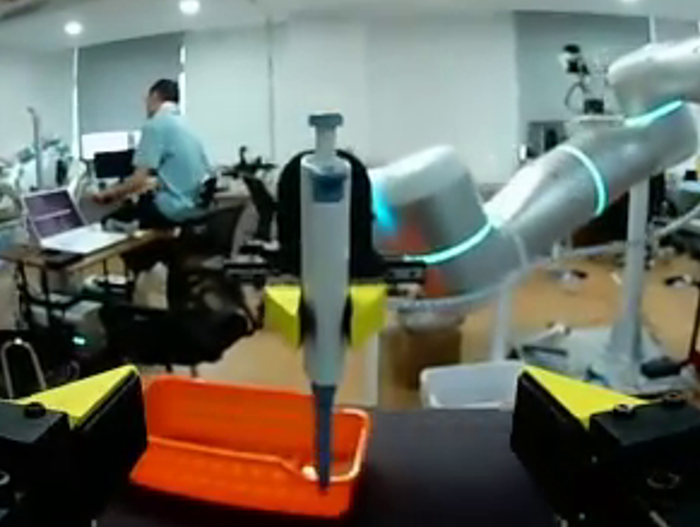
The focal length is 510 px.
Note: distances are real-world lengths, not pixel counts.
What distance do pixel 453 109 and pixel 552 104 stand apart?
109.7cm

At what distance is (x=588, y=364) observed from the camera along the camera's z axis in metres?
2.213

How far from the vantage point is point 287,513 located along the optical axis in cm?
52.3

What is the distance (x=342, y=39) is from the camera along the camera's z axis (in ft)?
16.388

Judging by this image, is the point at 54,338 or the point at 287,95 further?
the point at 287,95

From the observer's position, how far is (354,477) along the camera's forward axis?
499 mm

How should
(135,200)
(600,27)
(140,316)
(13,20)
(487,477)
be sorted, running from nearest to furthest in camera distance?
(487,477)
(140,316)
(135,200)
(13,20)
(600,27)

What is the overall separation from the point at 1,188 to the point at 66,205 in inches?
24.25

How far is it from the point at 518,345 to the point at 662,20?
466.1cm

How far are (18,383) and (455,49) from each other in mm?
4981

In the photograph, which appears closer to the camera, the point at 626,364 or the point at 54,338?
the point at 54,338

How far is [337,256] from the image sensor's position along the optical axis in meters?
0.250

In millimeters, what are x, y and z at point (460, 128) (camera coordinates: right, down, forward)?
(1166, -1379, 5111)

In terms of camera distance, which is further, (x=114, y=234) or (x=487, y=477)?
(x=114, y=234)

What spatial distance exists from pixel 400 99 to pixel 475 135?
0.871m

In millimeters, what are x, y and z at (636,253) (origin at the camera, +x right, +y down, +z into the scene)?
(1344, -3, 2142)

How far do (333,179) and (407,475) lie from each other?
47.4 cm

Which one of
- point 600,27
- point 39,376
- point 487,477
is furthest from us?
point 600,27

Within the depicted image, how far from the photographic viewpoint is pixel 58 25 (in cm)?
419.1

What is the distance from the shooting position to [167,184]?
8.044 feet

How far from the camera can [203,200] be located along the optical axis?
8.443ft

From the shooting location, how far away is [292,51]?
5083 mm

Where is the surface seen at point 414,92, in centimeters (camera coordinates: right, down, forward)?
(68.9, -175.6, 506.8)
